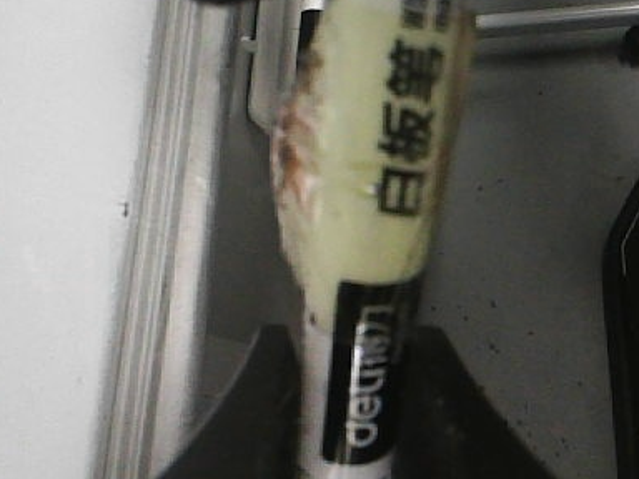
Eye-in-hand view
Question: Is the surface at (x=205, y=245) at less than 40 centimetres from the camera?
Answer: Yep

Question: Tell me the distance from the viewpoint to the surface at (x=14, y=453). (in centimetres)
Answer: 16.4 centimetres

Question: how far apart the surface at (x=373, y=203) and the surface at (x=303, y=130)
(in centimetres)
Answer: 1.1 centimetres

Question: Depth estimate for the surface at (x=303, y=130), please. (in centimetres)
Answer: 9.0 centimetres

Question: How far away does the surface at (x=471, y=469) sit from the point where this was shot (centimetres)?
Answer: 8.0 centimetres

